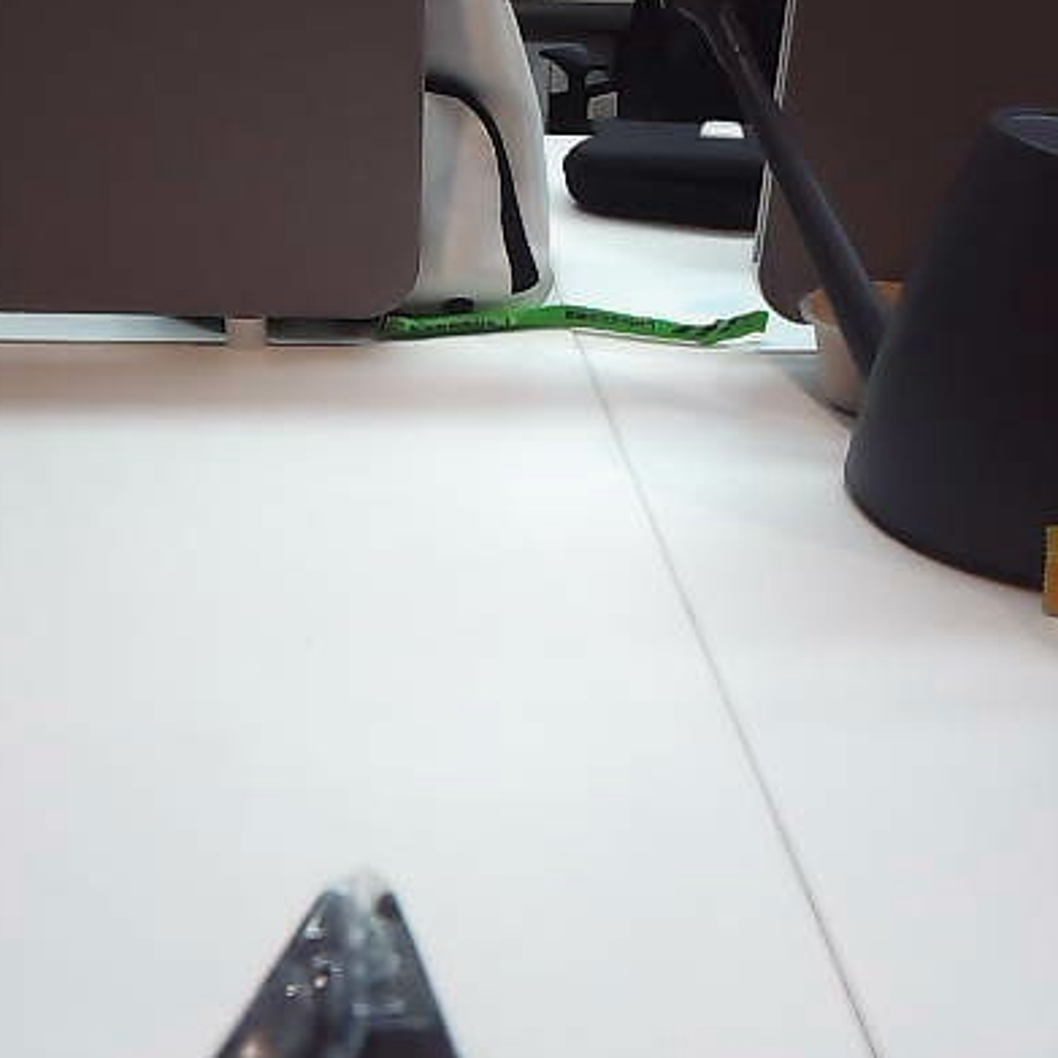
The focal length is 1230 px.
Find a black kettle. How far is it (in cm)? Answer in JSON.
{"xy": [1043, 366], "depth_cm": 47.6}
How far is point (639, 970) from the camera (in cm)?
31.2
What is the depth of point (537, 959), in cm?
31.5
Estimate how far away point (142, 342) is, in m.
0.72
